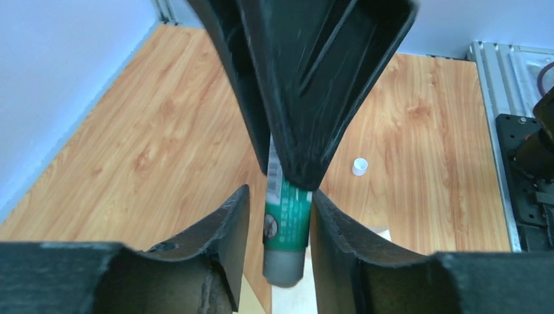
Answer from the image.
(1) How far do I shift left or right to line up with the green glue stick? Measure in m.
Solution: right by 0.004 m
